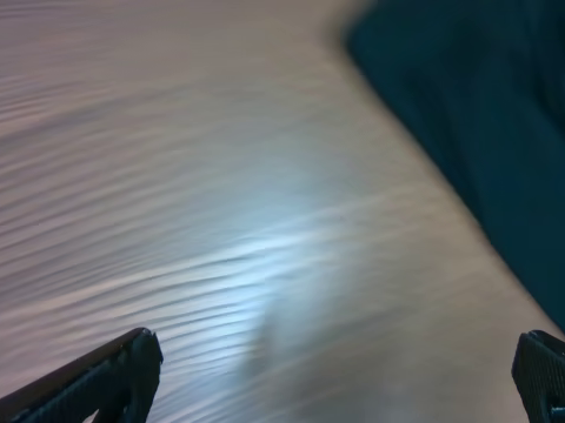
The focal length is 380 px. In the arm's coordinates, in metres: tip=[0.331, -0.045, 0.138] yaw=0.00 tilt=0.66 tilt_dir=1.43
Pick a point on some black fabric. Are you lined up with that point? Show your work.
Black fabric: pixel (550, 93)
Where the gripper would land, going straight down: (311, 318)
Error right in the picture ≈ 0.163 m
Error up in the picture ≈ 0.154 m
Picture right, in the arm's axes = (cos(yaw), sin(yaw)) = (cos(0.00), sin(0.00)) = (1.000, 0.000)
Picture up, in the arm's axes = (-sin(yaw), cos(yaw)) = (0.000, 1.000)
Move = error right * picture right + error up * picture up = 0.163 * (1.000, 0.000) + 0.154 * (0.000, 1.000) = (0.163, 0.154) m
Target = tip + move = (0.331, -0.045) + (0.163, 0.154) = (0.494, 0.109) m
Distance to move = sqrt(0.163^2 + 0.154^2) = 0.224 m
Lined up (within 0.02 m)? 0.224 >= 0.02, so no
